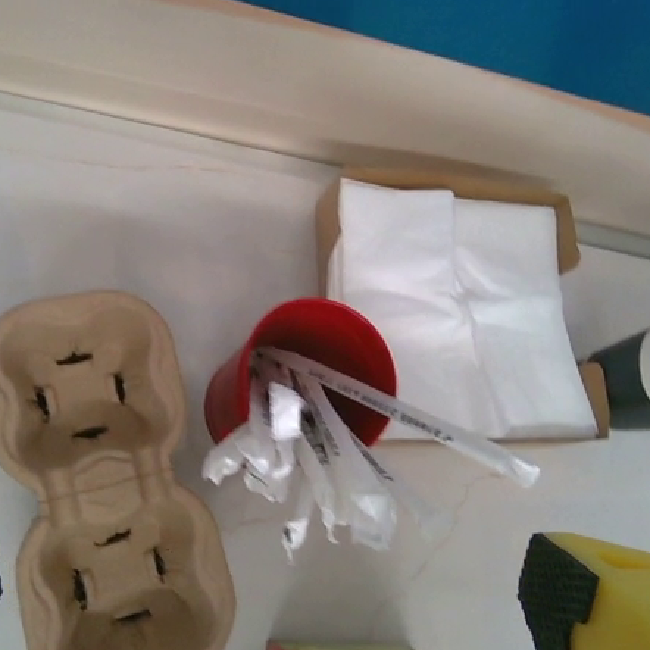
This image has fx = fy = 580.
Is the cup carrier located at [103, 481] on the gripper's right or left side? Left.
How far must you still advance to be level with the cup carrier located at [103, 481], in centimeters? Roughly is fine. Approx. 17 cm.
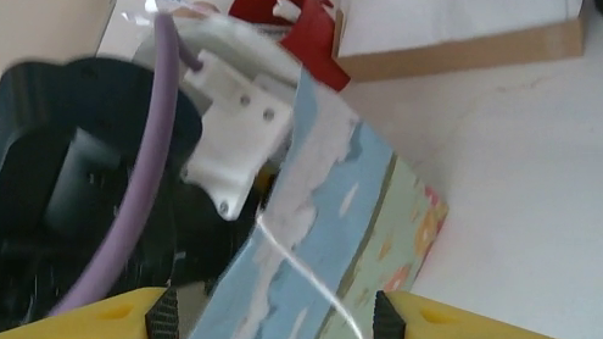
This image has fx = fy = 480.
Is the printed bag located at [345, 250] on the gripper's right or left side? Right.
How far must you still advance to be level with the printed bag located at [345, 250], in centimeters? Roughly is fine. Approx. 15 cm.
